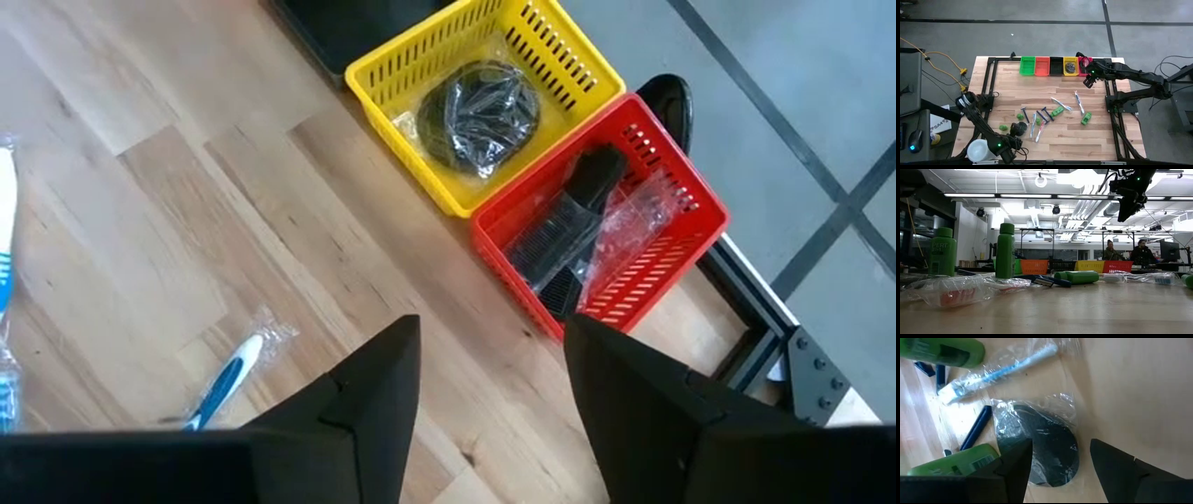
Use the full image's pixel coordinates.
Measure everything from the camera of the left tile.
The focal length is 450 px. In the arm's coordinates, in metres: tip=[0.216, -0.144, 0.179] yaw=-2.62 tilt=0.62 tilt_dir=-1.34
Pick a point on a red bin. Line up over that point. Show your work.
Red bin: pixel (603, 229)
Spot straight below the gripper: (414, 345)
Gap right in the picture ≈ 0.131 m
Gap up in the picture ≈ 0.081 m
Picture right, in the arm's axes = (cos(yaw), sin(yaw)) = (cos(-2.62), sin(-2.62)) = (-0.867, -0.498)
Picture up, in the arm's axes = (-sin(yaw), cos(yaw)) = (0.498, -0.867)
Move = gap right · picture right + gap up · picture up = 0.131 · (-0.867, -0.498) + 0.081 · (0.498, -0.867) = (-0.073, -0.135) m
Target = tip + move = (0.216, -0.144) + (-0.073, -0.135) = (0.143, -0.279) m
Length of the move = √((-0.073)² + (-0.135)²) = 0.153 m
Already lined up (within 0.02 m)? 0.153 ≥ 0.02, so no
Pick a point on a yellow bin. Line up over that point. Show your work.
Yellow bin: pixel (469, 97)
Spot straight below the gripper: (414, 345)
Gap right in the picture ≈ 0.032 m
Gap up in the picture ≈ 0.168 m
Picture right, in the arm's axes = (cos(yaw), sin(yaw)) = (cos(-2.62), sin(-2.62)) = (-0.867, -0.498)
Picture up, in the arm's axes = (-sin(yaw), cos(yaw)) = (0.498, -0.867)
Move = gap right · picture right + gap up · picture up = 0.032 · (-0.867, -0.498) + 0.168 · (0.498, -0.867) = (0.056, -0.162) m
Target = tip + move = (0.216, -0.144) + (0.056, -0.162) = (0.272, -0.306) m
Length of the move = √(0.056² + (-0.162)²) = 0.171 m
Already lined up (within 0.02 m)? 0.171 ≥ 0.02, so no
